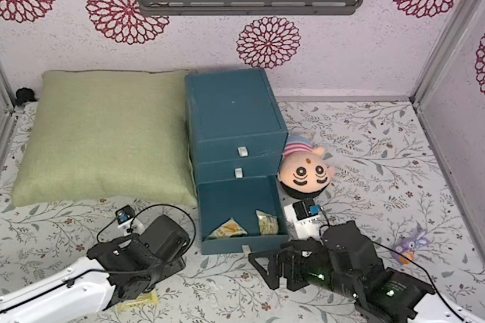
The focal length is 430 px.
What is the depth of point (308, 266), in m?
0.714
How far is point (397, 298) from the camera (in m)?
0.596
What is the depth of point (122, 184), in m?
0.951
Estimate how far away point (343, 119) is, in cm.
120.2
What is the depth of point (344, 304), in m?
0.875
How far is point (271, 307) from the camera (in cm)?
87.4
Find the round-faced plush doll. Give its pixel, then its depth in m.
(304, 173), 0.974 m
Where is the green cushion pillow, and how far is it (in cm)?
(132, 142), 97.5 cm
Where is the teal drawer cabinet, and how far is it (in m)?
(237, 124), 0.892 m
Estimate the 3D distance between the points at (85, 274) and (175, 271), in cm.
23.8
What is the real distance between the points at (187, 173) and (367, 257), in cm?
47.9
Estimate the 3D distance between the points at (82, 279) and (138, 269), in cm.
8.5
